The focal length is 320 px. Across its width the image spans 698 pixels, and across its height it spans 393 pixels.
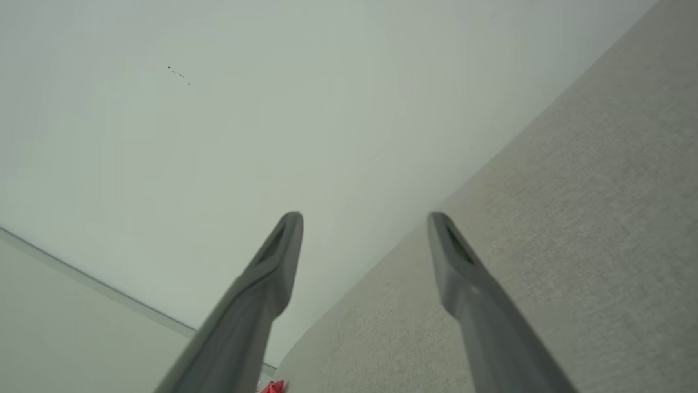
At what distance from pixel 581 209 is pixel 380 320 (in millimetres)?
266

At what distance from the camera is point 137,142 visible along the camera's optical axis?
73.0 cm

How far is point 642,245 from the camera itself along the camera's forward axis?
0.180 m

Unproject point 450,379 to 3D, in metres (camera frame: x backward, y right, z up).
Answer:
(-0.249, 0.083, -0.149)

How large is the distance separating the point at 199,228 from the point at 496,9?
0.801 meters

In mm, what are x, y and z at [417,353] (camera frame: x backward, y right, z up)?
(-301, 67, -154)

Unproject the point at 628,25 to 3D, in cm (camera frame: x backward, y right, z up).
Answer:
(-43.6, 41.2, 25.3)

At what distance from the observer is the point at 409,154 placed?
0.611m

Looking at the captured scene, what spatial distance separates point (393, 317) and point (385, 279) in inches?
3.65

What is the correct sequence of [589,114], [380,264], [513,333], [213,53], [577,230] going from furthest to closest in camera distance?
1. [213,53]
2. [380,264]
3. [589,114]
4. [577,230]
5. [513,333]

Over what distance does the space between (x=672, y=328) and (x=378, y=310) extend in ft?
1.057

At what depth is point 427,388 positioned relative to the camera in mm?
266

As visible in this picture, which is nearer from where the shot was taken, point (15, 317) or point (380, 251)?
point (380, 251)

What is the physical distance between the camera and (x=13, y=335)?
816 millimetres

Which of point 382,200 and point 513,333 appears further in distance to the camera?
point 382,200

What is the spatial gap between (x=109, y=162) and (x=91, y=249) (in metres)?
0.376

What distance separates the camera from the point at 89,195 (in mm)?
851

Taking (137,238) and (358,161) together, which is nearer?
(358,161)

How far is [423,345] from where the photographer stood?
301 mm

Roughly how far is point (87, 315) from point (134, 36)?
32.90 inches

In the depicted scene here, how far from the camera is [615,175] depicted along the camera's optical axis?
0.224 meters

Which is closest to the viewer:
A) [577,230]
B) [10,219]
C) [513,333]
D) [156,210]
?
[513,333]

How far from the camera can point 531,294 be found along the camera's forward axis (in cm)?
22.8
